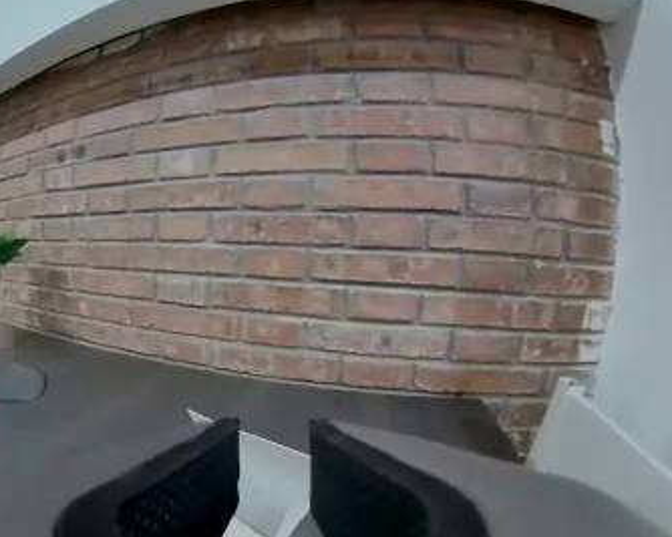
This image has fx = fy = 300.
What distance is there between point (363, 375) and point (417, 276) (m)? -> Approximately 0.185 m.
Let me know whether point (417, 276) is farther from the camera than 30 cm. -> Yes.
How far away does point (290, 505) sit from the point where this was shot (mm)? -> That's 225 mm.
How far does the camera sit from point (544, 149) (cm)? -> I'd say 44.9 cm.
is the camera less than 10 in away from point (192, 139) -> No.
